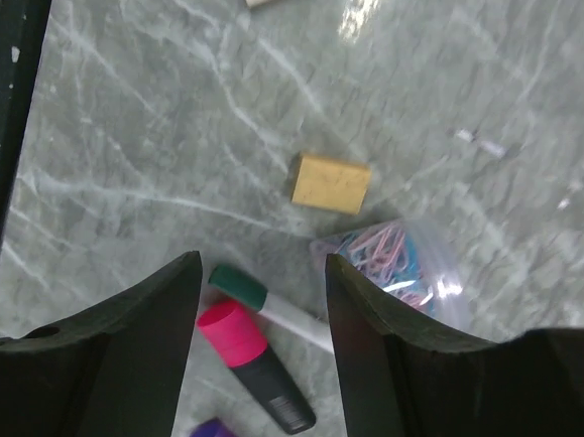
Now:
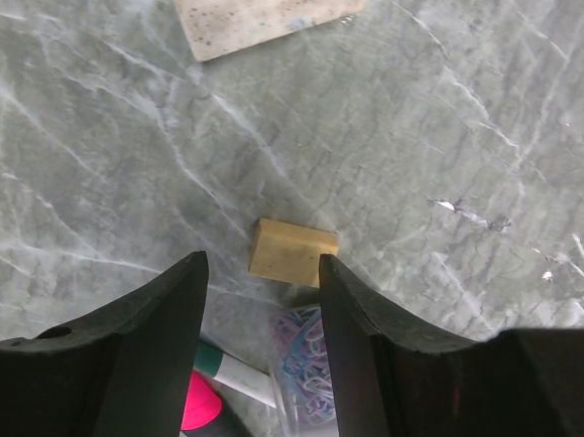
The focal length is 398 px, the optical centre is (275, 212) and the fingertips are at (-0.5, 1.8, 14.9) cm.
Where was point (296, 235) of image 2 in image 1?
[333, 164]
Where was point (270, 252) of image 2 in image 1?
[311, 176]
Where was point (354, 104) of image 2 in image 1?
[378, 43]
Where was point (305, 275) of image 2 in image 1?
[342, 201]
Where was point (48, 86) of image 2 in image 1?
[123, 37]
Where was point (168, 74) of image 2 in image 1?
[222, 22]
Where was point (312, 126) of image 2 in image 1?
[343, 65]
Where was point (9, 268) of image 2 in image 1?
[80, 209]
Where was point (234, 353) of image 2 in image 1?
[277, 292]
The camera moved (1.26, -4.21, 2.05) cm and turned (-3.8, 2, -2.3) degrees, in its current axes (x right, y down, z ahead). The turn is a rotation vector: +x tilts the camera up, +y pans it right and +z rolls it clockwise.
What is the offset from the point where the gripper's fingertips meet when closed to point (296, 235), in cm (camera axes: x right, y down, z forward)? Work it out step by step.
Same point in image 1: (333, 164)
Lens distortion: small
With the camera's turn undone = (333, 164) rotated by (3.8, -2, 2.3) degrees = (322, 139)
Shift in y = 139 - 235 = -96 px
Pixels from centre = 139 - 212 = -73 px
Depth = (focal length * move down - pixels from centre * move ahead) / shift = (398 * (-4.21) - (-73) * 2.05) / (-96) = (-1675.58 - (-149.65)) / (-96) = -1525.93 / (-96) = 15.9 cm
Right of the camera = (x - centre x) * depth / focal length = (296 - 275) * 15.9 / 398 = 0.8 cm
Down from the camera = (y - centre y) * depth / focal length = (235 - 212) * 15.9 / 398 = 0.9 cm
Offset = (right, down, depth) - fingertips = (0.8, 0.9, 15.9) - (-0.5, 1.8, 14.9) = (1.3, -0.9, 1.0) cm
Between the fingers? maybe
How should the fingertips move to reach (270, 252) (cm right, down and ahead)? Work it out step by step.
Same point in image 1: (311, 176)
Lens distortion: small
With the camera's turn undone = (311, 176) rotated by (3.8, -2, 2.3) degrees = (299, 151)
Shift in y = 151 - 252 = -101 px
Pixels from centre = 151 - 212 = -61 px
Depth = (focal length * move down - pixels from centre * move ahead) / shift = (398 * (-4.21) - (-61) * 2.05) / (-101) = (-1675.58 - (-125.05)) / (-101) = -1550.53 / (-101) = 15.4 cm
Right of the camera = (x - centre x) * depth / focal length = (270 - 275) * 15.4 / 398 = -0.2 cm
Down from the camera = (y - centre y) * depth / focal length = (252 - 212) * 15.4 / 398 = 1.5 cm
Offset = (right, down, depth) - fingertips = (-0.2, 1.5, 15.4) - (-0.5, 1.8, 14.9) = (0.3, -0.3, 0.5) cm
Between the fingers? maybe
